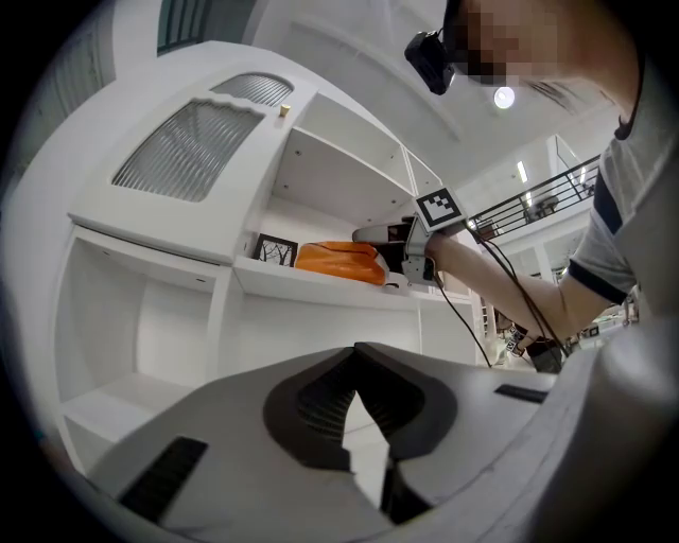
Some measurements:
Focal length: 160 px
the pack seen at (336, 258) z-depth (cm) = 27.5
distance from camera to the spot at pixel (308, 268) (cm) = 26.3
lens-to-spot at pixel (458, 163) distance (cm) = 256.4
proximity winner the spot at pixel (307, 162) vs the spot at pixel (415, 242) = spot at pixel (415, 242)
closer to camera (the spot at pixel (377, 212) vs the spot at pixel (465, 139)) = spot at pixel (377, 212)
